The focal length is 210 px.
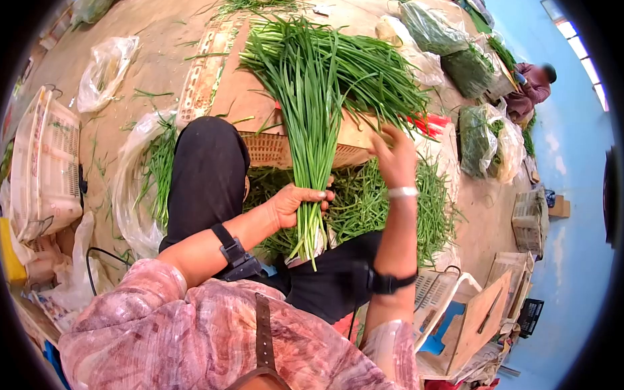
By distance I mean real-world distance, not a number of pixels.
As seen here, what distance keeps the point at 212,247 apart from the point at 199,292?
0.338ft

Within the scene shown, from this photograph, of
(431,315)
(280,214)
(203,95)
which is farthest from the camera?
(431,315)

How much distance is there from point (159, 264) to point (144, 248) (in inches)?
20.69

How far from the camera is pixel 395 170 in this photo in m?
0.298

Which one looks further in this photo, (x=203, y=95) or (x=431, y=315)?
(x=431, y=315)

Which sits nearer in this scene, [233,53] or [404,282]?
[404,282]

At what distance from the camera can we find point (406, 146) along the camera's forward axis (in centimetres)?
29.5

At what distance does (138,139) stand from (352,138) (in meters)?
0.766

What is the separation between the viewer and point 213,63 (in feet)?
1.310

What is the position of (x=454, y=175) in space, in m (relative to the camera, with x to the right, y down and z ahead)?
(0.877, -0.124, 1.030)

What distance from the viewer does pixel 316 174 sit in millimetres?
384

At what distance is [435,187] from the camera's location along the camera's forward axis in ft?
3.124

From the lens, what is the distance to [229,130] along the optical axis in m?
0.327

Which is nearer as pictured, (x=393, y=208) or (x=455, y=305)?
(x=393, y=208)

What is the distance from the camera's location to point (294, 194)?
1.150ft

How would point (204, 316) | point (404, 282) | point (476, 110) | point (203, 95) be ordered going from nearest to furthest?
point (204, 316)
point (404, 282)
point (203, 95)
point (476, 110)

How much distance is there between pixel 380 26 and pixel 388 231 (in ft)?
4.280

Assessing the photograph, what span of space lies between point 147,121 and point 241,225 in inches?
25.16

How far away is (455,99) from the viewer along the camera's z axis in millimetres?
1130

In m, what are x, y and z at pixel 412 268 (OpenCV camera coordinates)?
(0.165, 0.120, 0.291)

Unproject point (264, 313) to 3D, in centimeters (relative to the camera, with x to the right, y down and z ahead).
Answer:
(-5.8, 14.7, 21.9)

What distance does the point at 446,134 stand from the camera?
40.75 inches

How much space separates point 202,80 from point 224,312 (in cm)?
49.3
